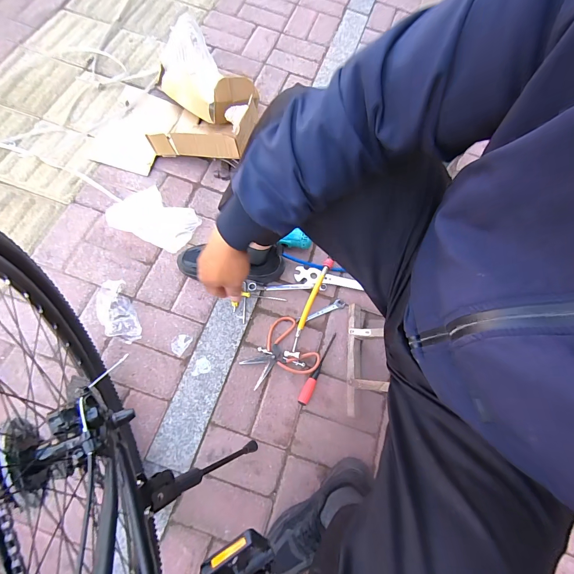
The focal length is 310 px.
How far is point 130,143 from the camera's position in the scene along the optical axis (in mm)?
917

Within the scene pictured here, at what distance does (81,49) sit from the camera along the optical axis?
38.62 inches

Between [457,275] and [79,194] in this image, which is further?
[79,194]

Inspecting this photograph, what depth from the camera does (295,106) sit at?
1.122 ft

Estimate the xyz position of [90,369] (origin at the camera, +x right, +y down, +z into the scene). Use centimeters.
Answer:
(-39.6, 16.7, 61.5)

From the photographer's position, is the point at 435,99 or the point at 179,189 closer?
the point at 435,99

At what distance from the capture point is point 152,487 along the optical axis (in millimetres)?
449

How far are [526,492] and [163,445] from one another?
65.3cm

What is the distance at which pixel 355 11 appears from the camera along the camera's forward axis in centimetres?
130.0

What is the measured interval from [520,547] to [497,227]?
1.055 feet

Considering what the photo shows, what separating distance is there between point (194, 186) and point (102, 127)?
326mm

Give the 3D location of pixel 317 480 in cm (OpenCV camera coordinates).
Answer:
(7.0, 44.3, 70.0)

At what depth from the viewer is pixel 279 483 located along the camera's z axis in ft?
2.264

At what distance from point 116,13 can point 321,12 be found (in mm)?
773

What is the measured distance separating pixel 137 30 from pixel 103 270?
34.59 inches

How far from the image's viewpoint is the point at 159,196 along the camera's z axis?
83.0 cm

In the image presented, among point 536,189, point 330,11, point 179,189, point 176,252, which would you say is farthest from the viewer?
point 330,11

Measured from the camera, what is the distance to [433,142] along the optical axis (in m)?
0.281

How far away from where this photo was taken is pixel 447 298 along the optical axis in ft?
0.816

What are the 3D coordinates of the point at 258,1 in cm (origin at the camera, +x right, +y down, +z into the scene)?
(-11.4, -112.6, 120.7)

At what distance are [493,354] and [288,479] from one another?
2.130ft

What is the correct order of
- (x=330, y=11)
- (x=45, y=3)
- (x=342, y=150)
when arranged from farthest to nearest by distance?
(x=330, y=11) > (x=45, y=3) > (x=342, y=150)

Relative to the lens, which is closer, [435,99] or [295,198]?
[435,99]
